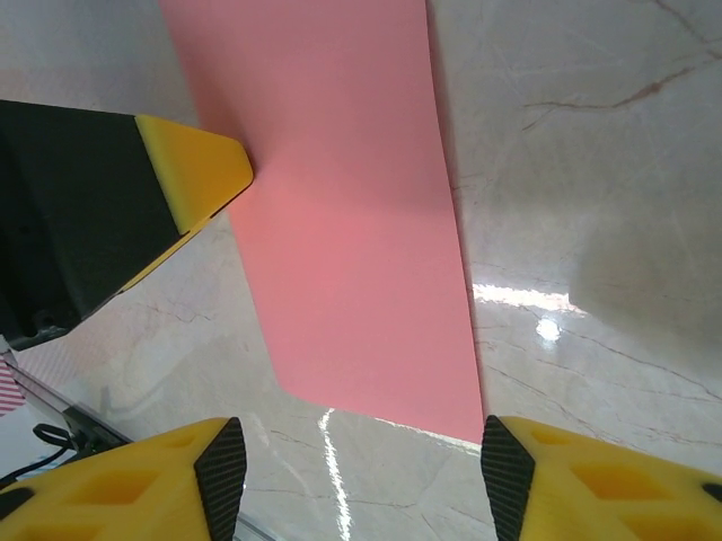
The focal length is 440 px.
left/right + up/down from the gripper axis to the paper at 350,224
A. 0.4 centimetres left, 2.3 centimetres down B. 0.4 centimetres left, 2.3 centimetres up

B. 0.4 centimetres left, 2.3 centimetres up

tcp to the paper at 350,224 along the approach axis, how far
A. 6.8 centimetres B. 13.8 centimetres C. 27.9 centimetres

A. 6.8 centimetres

